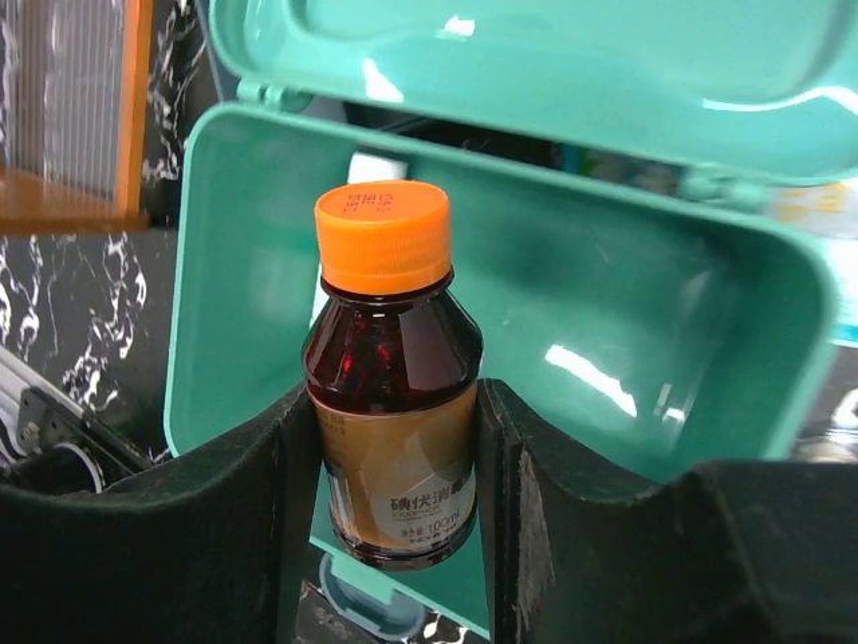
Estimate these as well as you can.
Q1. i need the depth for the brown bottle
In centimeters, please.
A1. 11.0

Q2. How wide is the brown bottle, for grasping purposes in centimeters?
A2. 3.9

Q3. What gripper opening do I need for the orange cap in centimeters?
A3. 2.7

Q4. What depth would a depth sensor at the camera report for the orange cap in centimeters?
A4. 10.0

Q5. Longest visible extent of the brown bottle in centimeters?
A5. 9.6

